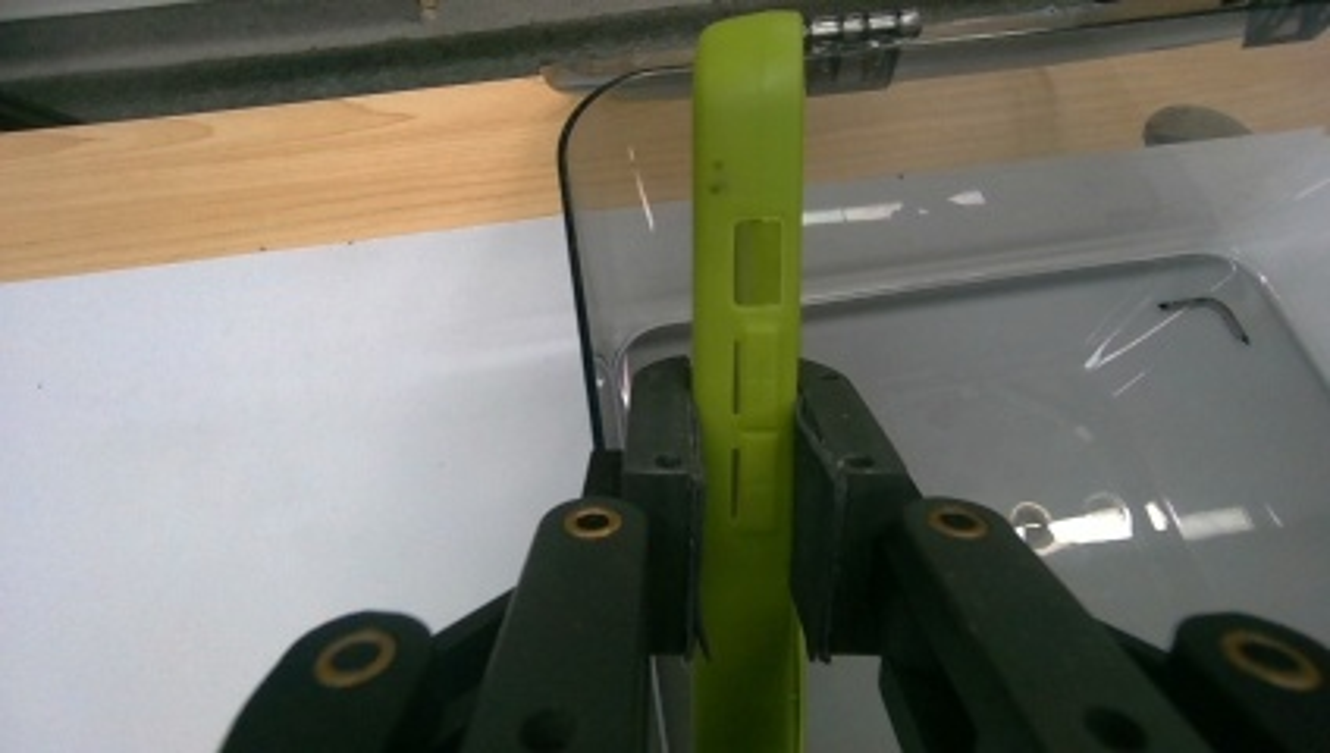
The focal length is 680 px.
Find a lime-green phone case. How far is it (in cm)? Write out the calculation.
Location: (748, 390)
Opposite edges: (694, 382), (798, 382)
Span in the image = 798 - 694 = 104 px
Actual span ≈ 1.4 cm
Distance = focal length × actual span / span in the image = 680 × 1.4 / 104 = 9.2 cm
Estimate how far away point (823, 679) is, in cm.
17.4
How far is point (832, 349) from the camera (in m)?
0.219
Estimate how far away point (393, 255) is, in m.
0.236
